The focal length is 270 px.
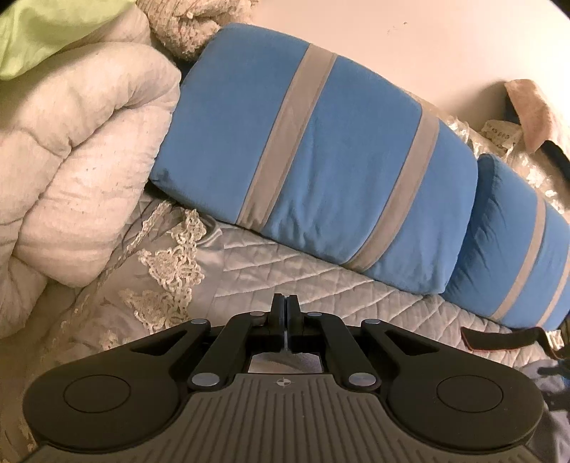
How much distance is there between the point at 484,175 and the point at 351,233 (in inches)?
13.64

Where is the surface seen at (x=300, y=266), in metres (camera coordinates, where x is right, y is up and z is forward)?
(0.026, -0.051, 0.444)

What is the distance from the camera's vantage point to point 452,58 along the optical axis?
0.545 m

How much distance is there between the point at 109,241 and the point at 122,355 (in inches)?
11.25

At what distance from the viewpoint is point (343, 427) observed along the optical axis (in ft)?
0.134

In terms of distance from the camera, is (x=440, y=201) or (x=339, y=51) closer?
(x=440, y=201)

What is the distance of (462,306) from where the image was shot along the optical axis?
48.4 centimetres

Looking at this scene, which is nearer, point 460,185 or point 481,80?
point 460,185

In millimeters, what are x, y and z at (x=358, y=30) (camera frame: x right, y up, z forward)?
(221, 623, 587)

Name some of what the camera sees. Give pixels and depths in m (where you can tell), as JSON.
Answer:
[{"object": "bulky white duvet", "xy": [71, 160], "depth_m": 0.214}, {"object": "grey garment", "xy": [285, 360]}, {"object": "bed cover", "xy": [303, 278], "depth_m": 0.428}]

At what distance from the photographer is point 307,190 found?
1.329 feet

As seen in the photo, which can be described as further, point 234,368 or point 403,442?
point 234,368

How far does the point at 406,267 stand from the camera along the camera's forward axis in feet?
1.482

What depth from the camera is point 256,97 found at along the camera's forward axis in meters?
0.356

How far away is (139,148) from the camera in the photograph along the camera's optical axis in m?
0.292

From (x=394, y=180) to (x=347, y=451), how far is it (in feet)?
1.414

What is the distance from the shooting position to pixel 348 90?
373 mm

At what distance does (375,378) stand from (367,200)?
0.387 meters
